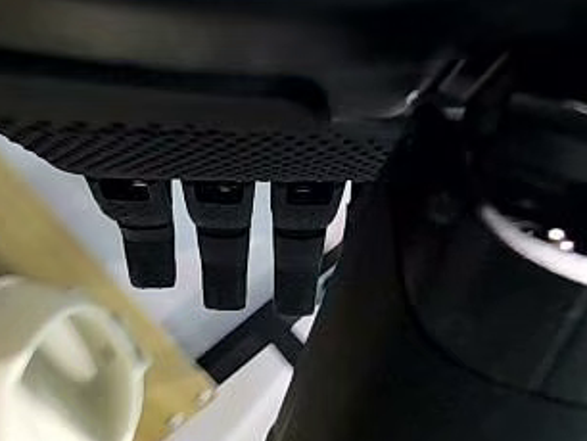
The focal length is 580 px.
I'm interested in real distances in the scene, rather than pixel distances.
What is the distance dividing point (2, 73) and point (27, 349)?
27.5 cm

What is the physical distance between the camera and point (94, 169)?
0.091 m

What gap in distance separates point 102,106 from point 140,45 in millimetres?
11

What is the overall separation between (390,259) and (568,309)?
17 mm

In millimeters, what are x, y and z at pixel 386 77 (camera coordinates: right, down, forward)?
(9, -13, 56)

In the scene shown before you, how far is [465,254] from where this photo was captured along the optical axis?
55 millimetres

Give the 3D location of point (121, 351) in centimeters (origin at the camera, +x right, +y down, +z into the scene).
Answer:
(-10.7, 8.2, 35.3)

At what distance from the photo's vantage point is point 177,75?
56 millimetres

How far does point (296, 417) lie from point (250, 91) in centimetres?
4.2

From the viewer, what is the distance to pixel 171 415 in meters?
0.570

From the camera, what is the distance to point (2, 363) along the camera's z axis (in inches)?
11.37

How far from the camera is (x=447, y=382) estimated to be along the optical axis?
5.9 centimetres

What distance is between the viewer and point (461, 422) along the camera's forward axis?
60 millimetres

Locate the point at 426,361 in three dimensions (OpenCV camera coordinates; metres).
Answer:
(0.014, 0.015, 0.059)

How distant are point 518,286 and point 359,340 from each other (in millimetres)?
18

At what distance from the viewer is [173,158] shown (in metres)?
0.086

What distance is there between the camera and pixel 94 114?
0.062 metres
